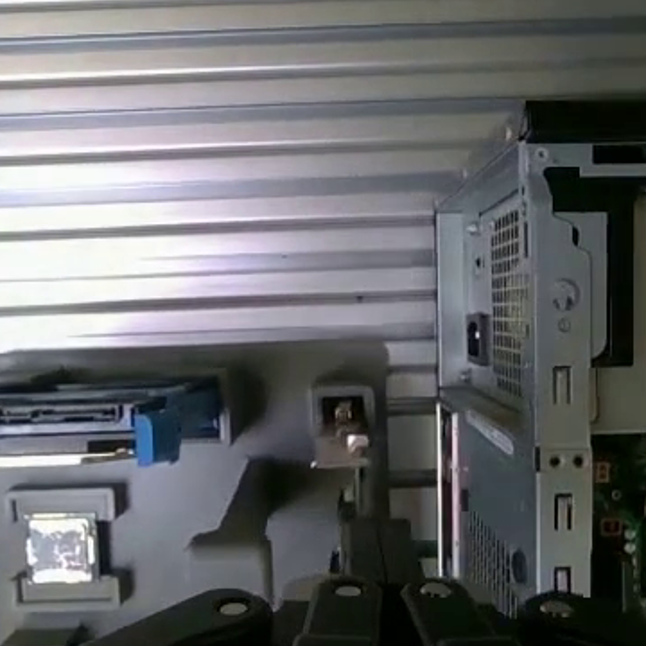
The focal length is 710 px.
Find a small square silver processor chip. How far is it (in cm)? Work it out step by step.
Position in the image: (60, 537)
Endpoints: (26, 549), (97, 549)
Span in the image = 97 - 26 = 71 px
Physical span ≈ 3.7 cm
Depth = focal length * physical span / span in the image = 710 * 3.7 / 71 = 37.0 cm
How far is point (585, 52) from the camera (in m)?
0.371
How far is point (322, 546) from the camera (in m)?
0.376
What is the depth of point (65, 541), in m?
0.363
